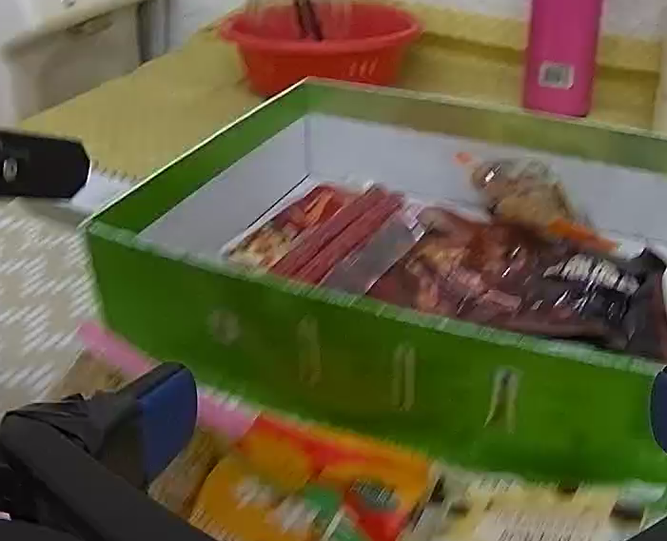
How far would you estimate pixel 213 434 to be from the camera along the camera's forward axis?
264 mm

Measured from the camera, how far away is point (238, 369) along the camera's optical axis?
0.948ft

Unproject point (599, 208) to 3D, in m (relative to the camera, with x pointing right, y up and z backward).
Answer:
(0.157, 0.035, -0.399)

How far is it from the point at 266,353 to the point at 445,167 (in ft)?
0.675

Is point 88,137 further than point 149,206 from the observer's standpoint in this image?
Yes

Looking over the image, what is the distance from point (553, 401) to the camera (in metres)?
0.226

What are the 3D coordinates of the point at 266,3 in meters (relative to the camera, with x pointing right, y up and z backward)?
(-0.064, 0.239, -0.609)

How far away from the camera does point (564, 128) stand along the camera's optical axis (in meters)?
0.387

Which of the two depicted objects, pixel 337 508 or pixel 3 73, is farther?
pixel 3 73

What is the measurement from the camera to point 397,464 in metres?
0.255

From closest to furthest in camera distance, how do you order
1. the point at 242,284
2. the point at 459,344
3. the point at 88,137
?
the point at 459,344 < the point at 242,284 < the point at 88,137

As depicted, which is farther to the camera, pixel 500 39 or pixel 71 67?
pixel 71 67

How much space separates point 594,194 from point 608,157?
2.5cm

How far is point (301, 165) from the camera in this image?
0.468 meters

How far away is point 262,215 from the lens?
0.433 m

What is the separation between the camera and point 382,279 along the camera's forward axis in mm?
301

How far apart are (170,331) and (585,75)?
0.438 metres

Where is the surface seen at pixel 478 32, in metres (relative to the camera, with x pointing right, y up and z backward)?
(0.139, 0.231, -0.654)

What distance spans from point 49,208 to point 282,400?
25.6cm

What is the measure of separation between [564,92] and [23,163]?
19.67 inches

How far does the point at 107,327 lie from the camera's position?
1.051 ft

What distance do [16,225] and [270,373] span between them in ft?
0.823

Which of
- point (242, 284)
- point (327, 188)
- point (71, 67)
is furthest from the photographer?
point (71, 67)
